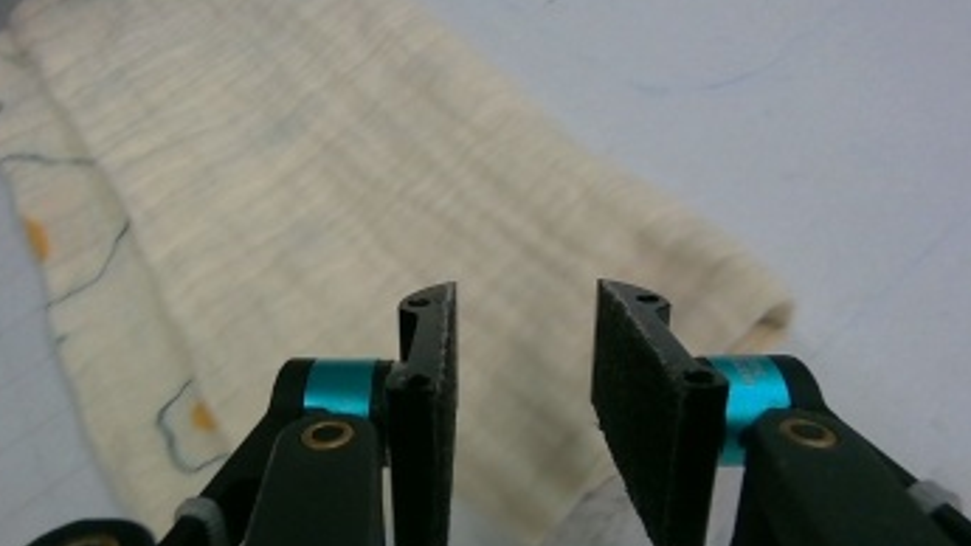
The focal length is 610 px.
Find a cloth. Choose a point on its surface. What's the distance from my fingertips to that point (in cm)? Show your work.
Where the fingertips would meet: pixel (512, 347), depth: about 11.2 cm
Cloth: pixel (277, 161), depth: about 20.2 cm
Ahead = object depth - fingertip depth = 20.2 - 11.2 = 9.0 cm
Right of the fingertips: about -7.0 cm
Down from the fingertips: about -5.6 cm
Total distance = sqrt(ahead^2 + right^2 + down^2) = sqrt(9.0^2 + (-7.0)^2 + (-5.6)^2) = 12.7 cm
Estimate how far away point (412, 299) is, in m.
0.098
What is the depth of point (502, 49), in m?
0.212
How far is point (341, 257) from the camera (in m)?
0.179
